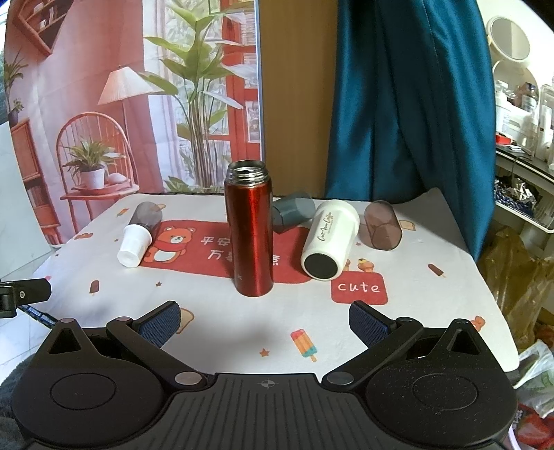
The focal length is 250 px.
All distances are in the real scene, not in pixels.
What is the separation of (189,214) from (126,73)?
589 mm

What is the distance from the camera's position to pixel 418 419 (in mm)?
36

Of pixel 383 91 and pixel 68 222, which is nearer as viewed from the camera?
pixel 383 91

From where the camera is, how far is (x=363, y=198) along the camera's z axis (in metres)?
0.65

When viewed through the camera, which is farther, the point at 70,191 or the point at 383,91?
the point at 70,191

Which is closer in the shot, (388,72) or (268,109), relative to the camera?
(388,72)

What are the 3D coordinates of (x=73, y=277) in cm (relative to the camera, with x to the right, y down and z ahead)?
(-39.5, 8.0, 41.8)

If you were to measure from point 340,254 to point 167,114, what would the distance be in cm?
74.1

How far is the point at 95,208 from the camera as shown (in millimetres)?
968

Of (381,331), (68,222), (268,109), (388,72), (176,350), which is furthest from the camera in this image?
(68,222)

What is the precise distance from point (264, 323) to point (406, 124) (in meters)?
0.48

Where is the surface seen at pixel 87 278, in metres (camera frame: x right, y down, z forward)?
(-0.351, 0.080, 0.417)

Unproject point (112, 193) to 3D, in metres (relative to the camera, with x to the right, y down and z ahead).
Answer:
(-0.637, -0.189, 0.929)

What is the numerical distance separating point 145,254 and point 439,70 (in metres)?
0.67

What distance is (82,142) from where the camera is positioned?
787mm

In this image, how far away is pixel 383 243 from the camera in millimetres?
465

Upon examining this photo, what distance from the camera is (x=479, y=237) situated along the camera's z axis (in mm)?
404

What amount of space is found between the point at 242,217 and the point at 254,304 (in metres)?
0.14

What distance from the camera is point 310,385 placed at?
0.05 m

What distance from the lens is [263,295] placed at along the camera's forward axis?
39.0 cm

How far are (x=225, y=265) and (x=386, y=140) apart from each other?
0.45 m

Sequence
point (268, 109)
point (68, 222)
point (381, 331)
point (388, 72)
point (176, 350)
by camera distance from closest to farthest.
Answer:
point (381, 331) < point (176, 350) < point (388, 72) < point (268, 109) < point (68, 222)

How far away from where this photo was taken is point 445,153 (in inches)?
15.56
